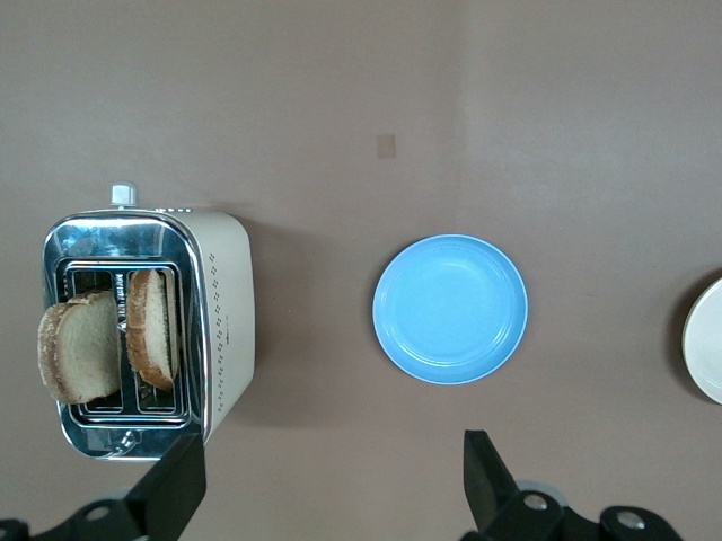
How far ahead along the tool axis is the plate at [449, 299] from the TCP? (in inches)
16.3 inches

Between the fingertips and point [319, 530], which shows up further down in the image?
point [319, 530]

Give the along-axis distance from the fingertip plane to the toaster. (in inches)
9.8 inches

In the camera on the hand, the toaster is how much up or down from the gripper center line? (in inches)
2.6 inches up

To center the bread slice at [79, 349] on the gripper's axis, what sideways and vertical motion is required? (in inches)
9.7 inches left, 1.0 inches down

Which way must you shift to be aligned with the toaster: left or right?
left

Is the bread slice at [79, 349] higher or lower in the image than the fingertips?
higher

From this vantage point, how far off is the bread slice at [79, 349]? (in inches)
15.4 inches

